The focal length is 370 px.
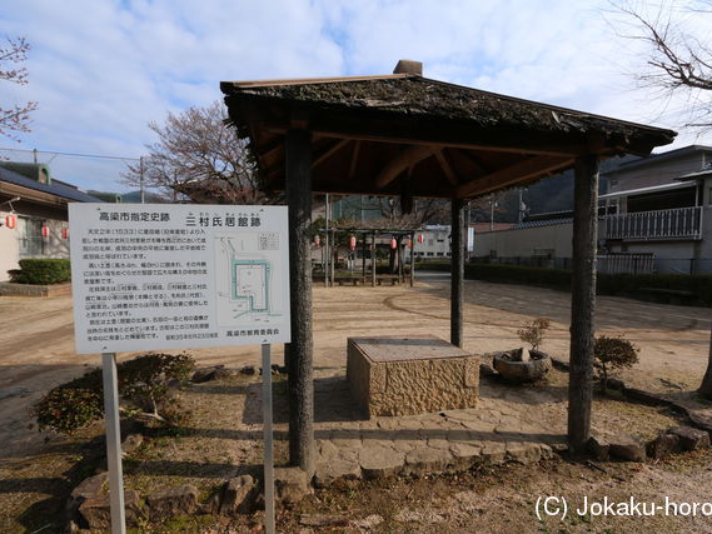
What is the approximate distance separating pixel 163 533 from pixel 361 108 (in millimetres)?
3463

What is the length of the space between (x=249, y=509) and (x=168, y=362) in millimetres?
1807

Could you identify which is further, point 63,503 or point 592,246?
point 592,246

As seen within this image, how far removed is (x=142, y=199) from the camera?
25.8 meters

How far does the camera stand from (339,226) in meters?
21.5

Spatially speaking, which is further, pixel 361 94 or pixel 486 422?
pixel 486 422

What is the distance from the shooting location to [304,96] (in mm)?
2812

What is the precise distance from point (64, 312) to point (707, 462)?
15504 millimetres

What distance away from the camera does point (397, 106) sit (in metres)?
2.97

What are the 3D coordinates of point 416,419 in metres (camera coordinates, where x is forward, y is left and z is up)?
(4.24, -0.70, -1.76)

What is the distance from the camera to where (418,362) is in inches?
168

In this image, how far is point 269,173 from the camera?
4.92m

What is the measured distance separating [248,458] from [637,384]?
18.9ft

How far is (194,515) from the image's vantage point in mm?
2850

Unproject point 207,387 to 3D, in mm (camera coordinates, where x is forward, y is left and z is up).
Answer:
(5409, 2141, -1733)

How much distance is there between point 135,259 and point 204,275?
42 centimetres

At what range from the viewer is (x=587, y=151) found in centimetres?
360

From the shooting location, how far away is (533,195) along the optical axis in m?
69.6

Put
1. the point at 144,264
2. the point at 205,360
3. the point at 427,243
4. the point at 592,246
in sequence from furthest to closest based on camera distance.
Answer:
the point at 427,243
the point at 205,360
the point at 592,246
the point at 144,264

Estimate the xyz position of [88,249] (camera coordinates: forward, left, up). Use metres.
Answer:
(2.37, 1.67, 0.11)

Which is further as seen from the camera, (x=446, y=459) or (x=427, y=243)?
(x=427, y=243)

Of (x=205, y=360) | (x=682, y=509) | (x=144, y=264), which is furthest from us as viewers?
(x=205, y=360)

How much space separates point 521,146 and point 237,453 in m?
4.08
